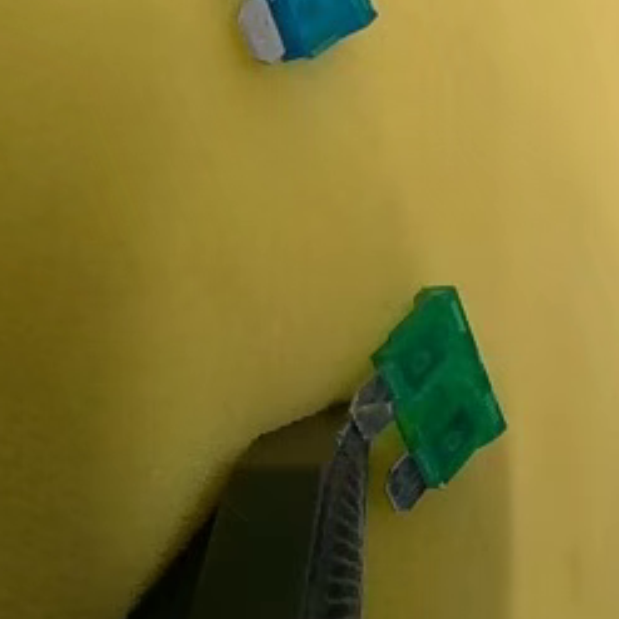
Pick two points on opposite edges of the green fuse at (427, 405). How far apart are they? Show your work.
Actual span ≈ 1.7 cm
Opposite edges: (397, 323), (455, 478)
Apparent span = sqrt((455 - 397)^2 + (478 - 323)^2) = 165 px
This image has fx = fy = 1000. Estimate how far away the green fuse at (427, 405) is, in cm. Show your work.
Depth = focal length * actual span / apparent span = 1000 * 1.7 / 165 = 10.3 cm
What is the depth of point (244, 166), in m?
0.083
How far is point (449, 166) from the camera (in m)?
0.122
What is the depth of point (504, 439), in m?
0.122
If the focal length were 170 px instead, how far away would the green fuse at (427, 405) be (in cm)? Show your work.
Depth = focal length * actual span / apparent span = 170 * 1.7 / 165 = 1.8 cm
